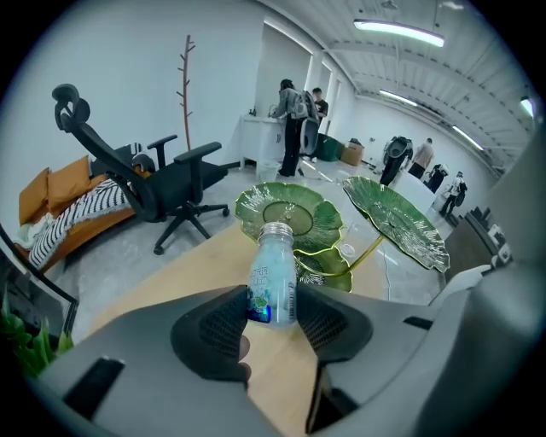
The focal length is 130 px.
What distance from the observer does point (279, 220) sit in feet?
0.805

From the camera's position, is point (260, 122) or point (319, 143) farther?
point (319, 143)

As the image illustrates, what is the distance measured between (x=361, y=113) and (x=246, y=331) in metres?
6.329

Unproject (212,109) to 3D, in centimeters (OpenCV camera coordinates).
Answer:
(-73.3, -135.8, 121.8)

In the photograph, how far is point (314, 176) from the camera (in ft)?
7.110

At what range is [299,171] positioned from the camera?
2.084 metres

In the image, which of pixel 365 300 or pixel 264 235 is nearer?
pixel 365 300

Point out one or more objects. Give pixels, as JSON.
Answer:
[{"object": "office chair", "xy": [144, 188]}]

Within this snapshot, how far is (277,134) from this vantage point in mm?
1653

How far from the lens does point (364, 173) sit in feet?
10.203

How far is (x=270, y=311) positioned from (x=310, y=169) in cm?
267.5

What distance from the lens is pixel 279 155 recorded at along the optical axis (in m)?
1.938

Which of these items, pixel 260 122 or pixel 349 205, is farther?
pixel 349 205

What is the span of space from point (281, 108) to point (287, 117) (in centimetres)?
13.1

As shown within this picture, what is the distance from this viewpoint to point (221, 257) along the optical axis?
0.334 meters

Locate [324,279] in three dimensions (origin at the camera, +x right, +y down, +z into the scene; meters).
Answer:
(0.135, 0.153, 0.300)

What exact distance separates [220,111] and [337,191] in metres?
2.000

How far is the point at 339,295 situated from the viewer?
0.211 feet
